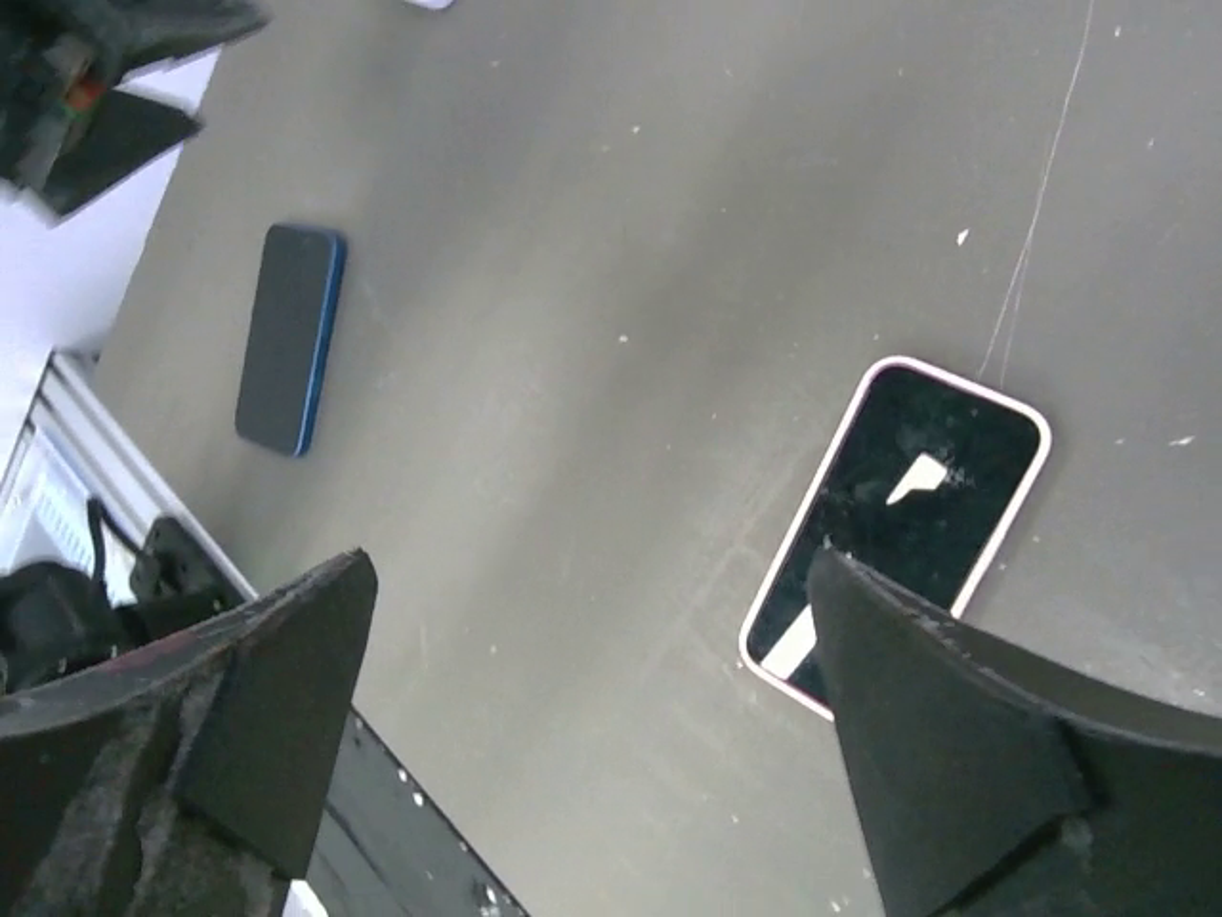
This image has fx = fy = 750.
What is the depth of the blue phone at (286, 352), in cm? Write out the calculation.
True span ≈ 14.6 cm
Edges: (270, 448), (308, 228)
Span in pixels = √((308 − 270)² + (448 − 228)²) = 223 px
Distance from the camera = focal length × true span / span in pixels = 750 × 14.6 / 223 = 49.1 cm
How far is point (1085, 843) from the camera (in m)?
0.067
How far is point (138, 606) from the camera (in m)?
0.467
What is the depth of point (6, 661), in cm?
37.8
